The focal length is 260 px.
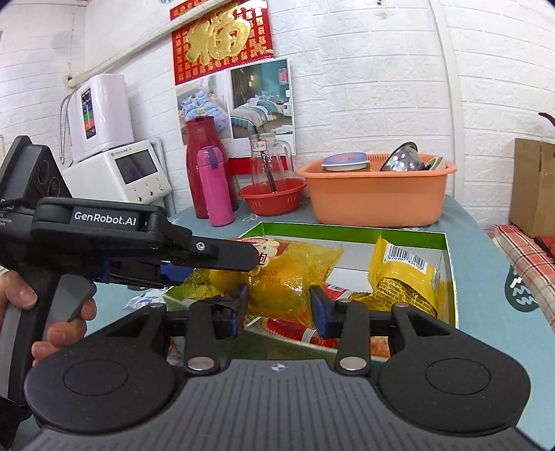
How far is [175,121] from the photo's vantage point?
81.1cm

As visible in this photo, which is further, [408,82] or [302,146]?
[302,146]

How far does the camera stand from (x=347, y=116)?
25.22 inches

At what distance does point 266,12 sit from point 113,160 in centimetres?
66.1

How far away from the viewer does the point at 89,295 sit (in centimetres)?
12.5

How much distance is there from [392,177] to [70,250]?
44.8 cm

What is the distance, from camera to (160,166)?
0.879 meters

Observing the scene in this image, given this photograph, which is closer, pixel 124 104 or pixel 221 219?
pixel 221 219

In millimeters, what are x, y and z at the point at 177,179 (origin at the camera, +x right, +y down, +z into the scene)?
(-378, -169, 903)

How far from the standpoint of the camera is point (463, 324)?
21.8 centimetres

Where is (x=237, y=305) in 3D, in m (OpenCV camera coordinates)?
(-0.017, 0.032, 0.097)

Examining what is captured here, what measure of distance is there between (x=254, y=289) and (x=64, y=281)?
12.2 cm

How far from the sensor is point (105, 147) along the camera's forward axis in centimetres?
70.1

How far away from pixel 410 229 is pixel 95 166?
93.8cm

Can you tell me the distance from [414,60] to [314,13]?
30.5cm

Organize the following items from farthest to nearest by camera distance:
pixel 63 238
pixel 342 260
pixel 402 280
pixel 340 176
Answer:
pixel 340 176 > pixel 342 260 > pixel 402 280 > pixel 63 238

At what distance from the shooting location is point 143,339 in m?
0.062

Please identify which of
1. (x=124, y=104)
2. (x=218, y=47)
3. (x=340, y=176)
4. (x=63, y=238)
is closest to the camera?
(x=63, y=238)

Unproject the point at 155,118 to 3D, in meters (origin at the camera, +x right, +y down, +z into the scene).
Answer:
(-0.464, -0.398, 0.832)

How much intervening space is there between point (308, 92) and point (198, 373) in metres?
0.726

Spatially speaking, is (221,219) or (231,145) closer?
(221,219)

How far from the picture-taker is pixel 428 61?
1.643 ft

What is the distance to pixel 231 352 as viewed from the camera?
21.5cm
